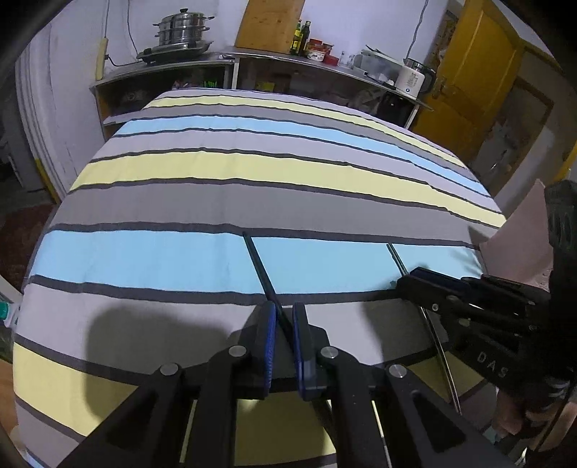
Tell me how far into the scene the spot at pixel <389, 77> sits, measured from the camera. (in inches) Around 35.7 in
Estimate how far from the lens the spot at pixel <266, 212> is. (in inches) Around 6.7 in
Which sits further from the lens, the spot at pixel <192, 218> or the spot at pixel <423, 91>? The spot at pixel <423, 91>
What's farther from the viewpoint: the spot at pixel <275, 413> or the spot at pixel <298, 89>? The spot at pixel <298, 89>
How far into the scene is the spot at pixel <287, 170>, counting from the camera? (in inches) Around 8.1 in
